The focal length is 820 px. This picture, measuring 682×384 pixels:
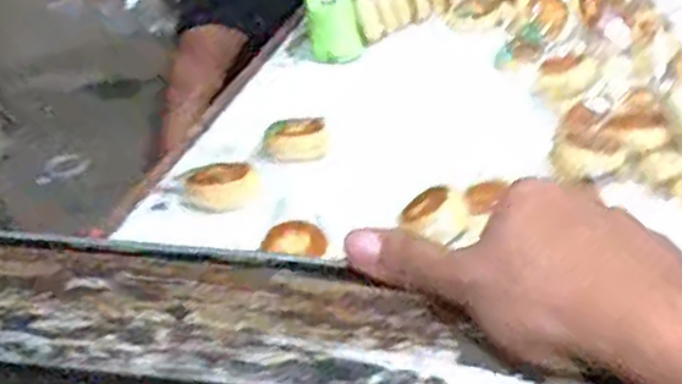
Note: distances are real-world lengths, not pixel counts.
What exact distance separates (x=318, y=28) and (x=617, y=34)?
0.642 meters

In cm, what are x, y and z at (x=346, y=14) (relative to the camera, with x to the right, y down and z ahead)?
(1.7, -36.4, 175.1)

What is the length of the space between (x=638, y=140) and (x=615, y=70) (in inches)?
15.07

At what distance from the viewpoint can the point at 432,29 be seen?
5.909 feet

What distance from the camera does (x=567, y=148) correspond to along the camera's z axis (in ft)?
3.827

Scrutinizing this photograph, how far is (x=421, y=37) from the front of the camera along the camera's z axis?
5.927 ft

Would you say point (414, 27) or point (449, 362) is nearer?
point (449, 362)

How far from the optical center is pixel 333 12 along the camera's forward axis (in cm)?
178.5

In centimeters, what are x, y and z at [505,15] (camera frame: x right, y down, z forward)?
(32.1, -34.0, 160.1)

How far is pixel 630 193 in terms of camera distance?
104.9 centimetres

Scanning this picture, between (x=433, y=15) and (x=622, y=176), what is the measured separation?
0.810m

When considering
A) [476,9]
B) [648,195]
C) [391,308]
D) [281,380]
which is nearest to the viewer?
[281,380]

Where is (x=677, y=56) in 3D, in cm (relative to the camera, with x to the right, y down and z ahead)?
(58.7, -23.6, 139.7)

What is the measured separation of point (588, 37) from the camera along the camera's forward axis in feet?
4.814

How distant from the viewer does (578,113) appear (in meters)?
1.226

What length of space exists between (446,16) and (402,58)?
13.1 centimetres

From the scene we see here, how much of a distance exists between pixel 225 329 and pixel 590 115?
1.009m

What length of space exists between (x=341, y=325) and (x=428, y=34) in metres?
1.589

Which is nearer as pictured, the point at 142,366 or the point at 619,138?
the point at 142,366

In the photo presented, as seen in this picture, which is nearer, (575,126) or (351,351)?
(351,351)

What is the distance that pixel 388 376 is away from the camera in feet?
0.872

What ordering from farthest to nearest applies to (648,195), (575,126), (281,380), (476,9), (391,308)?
(476,9)
(575,126)
(648,195)
(391,308)
(281,380)

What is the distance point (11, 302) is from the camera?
288mm
